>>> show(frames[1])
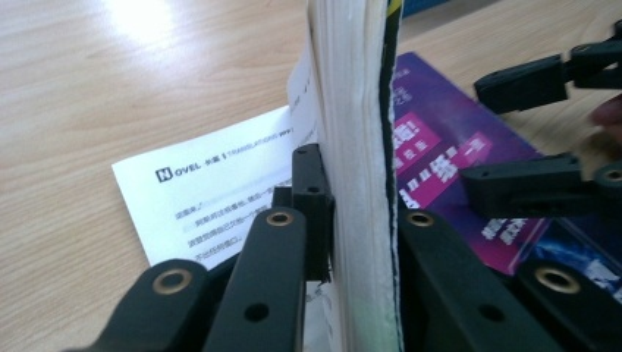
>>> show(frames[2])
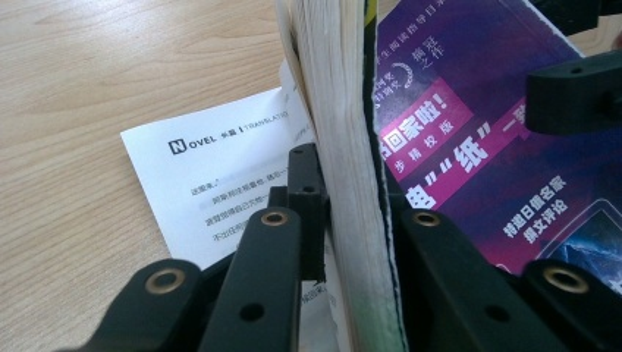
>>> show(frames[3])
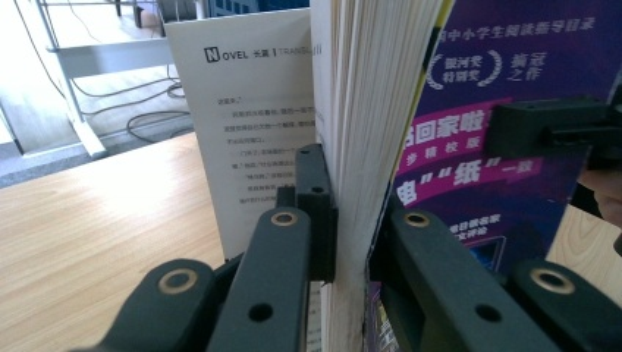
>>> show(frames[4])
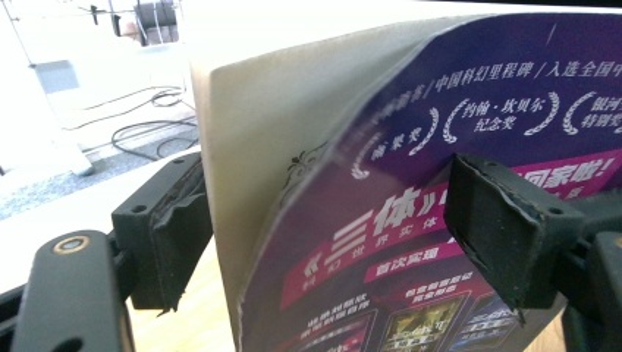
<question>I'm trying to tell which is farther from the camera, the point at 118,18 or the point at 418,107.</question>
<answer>The point at 118,18</answer>
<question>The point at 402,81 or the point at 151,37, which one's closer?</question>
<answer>The point at 402,81</answer>
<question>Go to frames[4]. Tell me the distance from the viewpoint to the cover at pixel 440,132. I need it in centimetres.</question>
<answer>About 10.5 cm</answer>
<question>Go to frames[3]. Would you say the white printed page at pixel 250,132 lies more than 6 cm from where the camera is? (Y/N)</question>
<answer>Y</answer>
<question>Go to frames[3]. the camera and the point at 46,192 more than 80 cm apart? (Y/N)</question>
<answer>N</answer>
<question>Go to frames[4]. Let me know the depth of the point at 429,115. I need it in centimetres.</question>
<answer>About 10.4 cm</answer>
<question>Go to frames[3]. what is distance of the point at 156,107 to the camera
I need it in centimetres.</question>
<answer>About 185.7 cm</answer>
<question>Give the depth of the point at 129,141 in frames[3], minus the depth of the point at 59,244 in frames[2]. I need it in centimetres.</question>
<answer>144.9 cm</answer>
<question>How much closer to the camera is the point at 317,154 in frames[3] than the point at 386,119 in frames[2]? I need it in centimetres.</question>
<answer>4.1 cm</answer>
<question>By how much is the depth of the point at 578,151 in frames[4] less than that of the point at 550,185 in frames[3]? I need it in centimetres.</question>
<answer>3.3 cm</answer>
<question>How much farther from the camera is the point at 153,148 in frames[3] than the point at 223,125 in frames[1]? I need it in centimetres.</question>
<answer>28.7 cm</answer>
